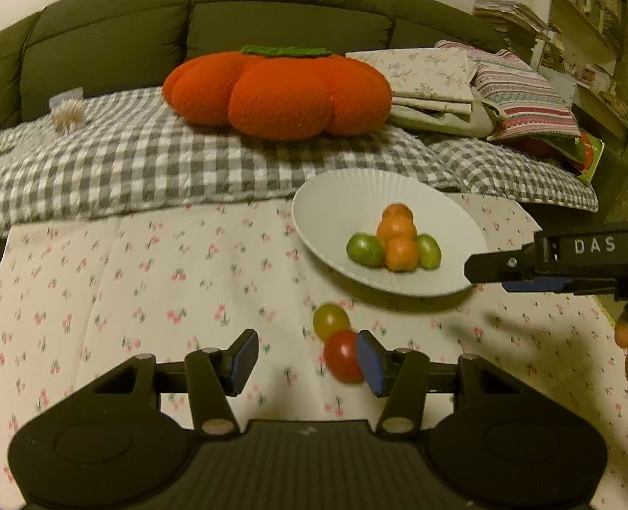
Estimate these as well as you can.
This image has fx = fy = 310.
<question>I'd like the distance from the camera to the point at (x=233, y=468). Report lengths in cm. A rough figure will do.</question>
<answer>Its depth is about 5 centimeters.</answer>
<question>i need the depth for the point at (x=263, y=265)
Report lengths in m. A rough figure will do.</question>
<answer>It's about 0.29 meters away.</answer>
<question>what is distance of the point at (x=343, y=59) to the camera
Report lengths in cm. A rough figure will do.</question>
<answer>I'd estimate 43 centimeters.</answer>
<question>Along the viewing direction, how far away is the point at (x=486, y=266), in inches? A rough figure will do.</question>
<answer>It's 7 inches away.</answer>
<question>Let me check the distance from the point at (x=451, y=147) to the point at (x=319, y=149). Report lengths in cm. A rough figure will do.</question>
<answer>Close to 31 centimeters.</answer>
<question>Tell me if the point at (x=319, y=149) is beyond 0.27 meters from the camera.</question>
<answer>yes</answer>
